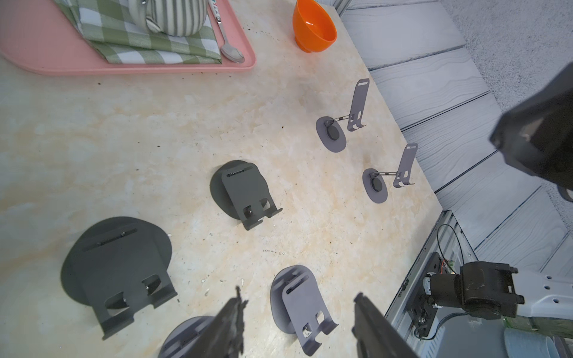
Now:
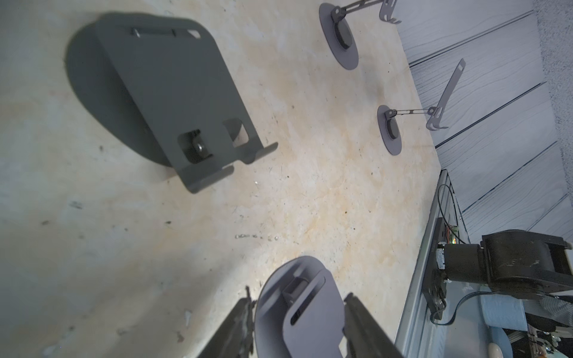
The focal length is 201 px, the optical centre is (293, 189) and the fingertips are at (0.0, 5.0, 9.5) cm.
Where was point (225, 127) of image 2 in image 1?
[260, 202]
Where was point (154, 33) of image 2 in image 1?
[236, 170]
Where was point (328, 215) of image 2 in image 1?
[316, 243]
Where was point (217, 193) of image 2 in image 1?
[256, 230]
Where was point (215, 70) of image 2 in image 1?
[257, 179]
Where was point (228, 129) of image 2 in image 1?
[261, 203]
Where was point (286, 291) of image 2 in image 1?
[287, 280]
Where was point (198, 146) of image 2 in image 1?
[249, 211]
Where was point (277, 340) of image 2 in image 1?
[279, 300]
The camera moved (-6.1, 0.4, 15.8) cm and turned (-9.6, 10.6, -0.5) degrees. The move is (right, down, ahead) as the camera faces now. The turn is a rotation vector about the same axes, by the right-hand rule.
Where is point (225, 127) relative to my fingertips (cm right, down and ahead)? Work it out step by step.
In image 1: (260, 202)
Lens distortion: small, but non-square pixels can throw off triangulation
Depth ≈ 12.1 cm
Right of the camera ≈ -4.1 cm
Down from the camera ≈ -3.5 cm
Offset = (right, down, depth) − fingertips = (-4.1, -3.5, 12.1) − (0.0, 5.0, 9.5) = (-4.1, -8.5, 2.6) cm
Would the fingertips close on that exact spot? no
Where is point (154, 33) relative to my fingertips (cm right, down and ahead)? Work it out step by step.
In image 1: (236, 170)
Lens distortion: small
Corrected for the turn = (236, 170) rotated by (9.6, -10.6, 0.5) degrees = (191, 131)
Disparity in y = 131 − 33 = 98 px
Pixels from centre = 131 − 189 = -58 px
Depth = (focal length × move down − pixels from centre × move ahead) / disparity = (201 × 0.4 − (-58) × 15.8) / 98 = (80.4 − (-916.4)) / 98 = 996.8 / 98 = 10.2 cm
Right of the camera ≈ -7.1 cm
Down from the camera ≈ -7.5 cm
Offset = (right, down, depth) − fingertips = (-7.1, -7.5, 10.2) − (0.0, 5.0, 9.5) = (-7.1, -12.5, 0.7) cm
Would the fingertips close on that exact spot? no
